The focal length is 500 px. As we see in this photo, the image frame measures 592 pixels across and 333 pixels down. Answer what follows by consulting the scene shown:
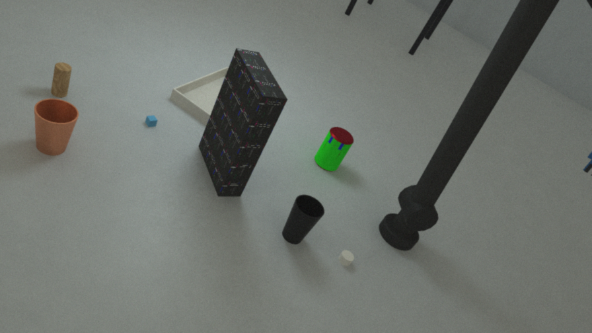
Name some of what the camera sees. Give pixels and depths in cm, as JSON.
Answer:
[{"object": "block", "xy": [151, 121], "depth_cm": 124.6}, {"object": "cup", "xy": [301, 221], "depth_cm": 109.9}, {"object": "can", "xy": [333, 148], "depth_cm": 138.2}]

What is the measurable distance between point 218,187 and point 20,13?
2.565 ft

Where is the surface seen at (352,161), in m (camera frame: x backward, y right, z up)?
(-1.525, 0.171, 0.015)

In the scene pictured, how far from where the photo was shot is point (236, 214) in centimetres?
115.1

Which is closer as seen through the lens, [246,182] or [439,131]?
[246,182]

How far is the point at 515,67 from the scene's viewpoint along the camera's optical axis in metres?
0.997

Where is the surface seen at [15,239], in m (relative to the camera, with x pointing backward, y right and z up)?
(-0.879, -0.489, -0.127)

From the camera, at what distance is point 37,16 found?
4.651ft

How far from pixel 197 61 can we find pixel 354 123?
0.555 meters

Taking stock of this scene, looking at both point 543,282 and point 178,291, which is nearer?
point 178,291

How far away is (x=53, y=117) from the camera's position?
1.065 metres

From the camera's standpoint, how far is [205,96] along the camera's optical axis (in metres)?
1.454

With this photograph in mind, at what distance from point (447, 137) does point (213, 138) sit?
542 millimetres

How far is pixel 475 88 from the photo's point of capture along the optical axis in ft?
3.443

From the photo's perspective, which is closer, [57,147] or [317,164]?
[57,147]

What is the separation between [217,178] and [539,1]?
750mm

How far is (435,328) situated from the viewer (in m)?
1.140

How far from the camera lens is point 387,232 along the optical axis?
1.288 m
